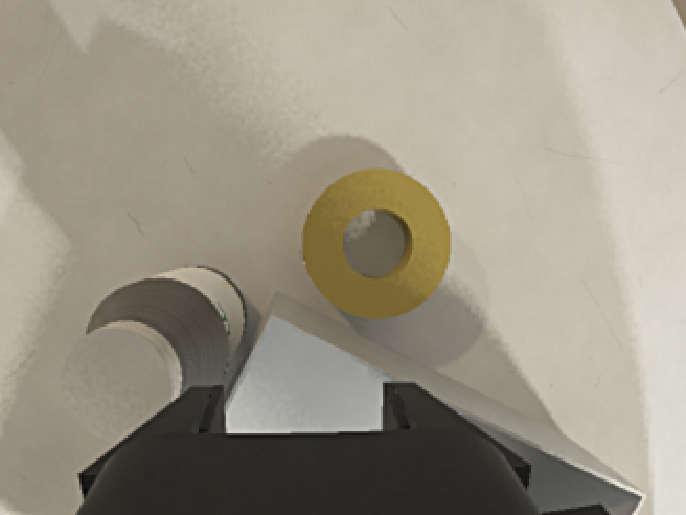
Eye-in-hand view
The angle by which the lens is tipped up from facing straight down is 6 deg.
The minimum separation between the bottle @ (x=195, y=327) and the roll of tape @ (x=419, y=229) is 3.3 cm.
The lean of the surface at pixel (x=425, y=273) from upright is 90 deg.
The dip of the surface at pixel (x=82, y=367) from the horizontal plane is 0 deg.
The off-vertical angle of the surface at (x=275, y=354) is 90 deg.
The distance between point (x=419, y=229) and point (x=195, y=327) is 12.6 cm.
